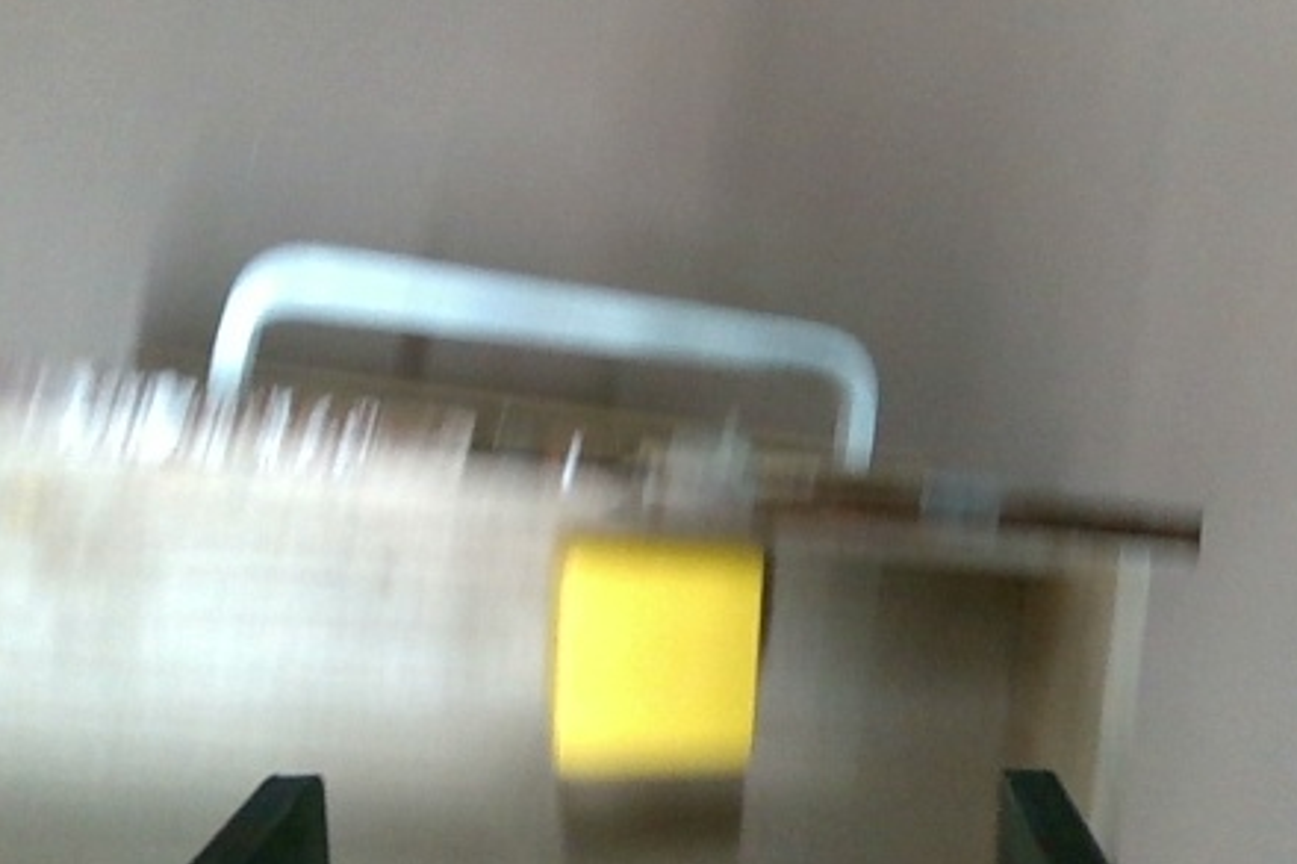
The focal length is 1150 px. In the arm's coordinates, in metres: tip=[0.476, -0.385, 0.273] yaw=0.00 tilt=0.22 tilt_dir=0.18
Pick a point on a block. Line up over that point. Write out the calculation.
Block: pixel (652, 659)
Where the gripper would land: (585, 590)
Offset right in the image ≈ 0.017 m
Offset up in the image ≈ -0.020 m
Image right, in the arm's axes = (cos(yaw), sin(yaw)) = (cos(0.00), sin(0.00)) = (1.000, 0.000)
Image up, in the arm's axes = (-sin(yaw), cos(yaw)) = (0.000, 1.000)
Move = offset right × image right + offset up × image up = 0.017 × (1.000, 0.000) + (-0.020) × (0.000, 1.000) = (0.017, -0.020) m
Goal = tip + move = (0.476, -0.385) + (0.017, -0.020) = (0.493, -0.405) m
Length of the move = √(0.017² + (-0.020)²) = 0.026 m
Lined up to begin with (within 0.02 m)? 0.026 ≥ 0.02, so no
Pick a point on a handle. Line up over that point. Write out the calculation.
Handle: pixel (552, 311)
Where the gripper would land: (585, 590)
Offset right in the image ≈ 0.002 m
Offset up in the image ≈ 0.072 m
Image right, in the arm's axes = (cos(yaw), sin(yaw)) = (cos(0.00), sin(0.00)) = (1.000, 0.000)
Image up, in the arm's axes = (-sin(yaw), cos(yaw)) = (0.000, 1.000)
Move = offset right × image right + offset up × image up = 0.002 × (1.000, 0.000) + 0.072 × (0.000, 1.000) = (0.002, 0.072) m
Goal = tip + move = (0.476, -0.385) + (0.002, 0.072) = (0.478, -0.313) m
Length of the move = √(0.002² + 0.072²) = 0.072 m
Lined up to begin with (within 0.02 m)? 0.072 ≥ 0.02, so no
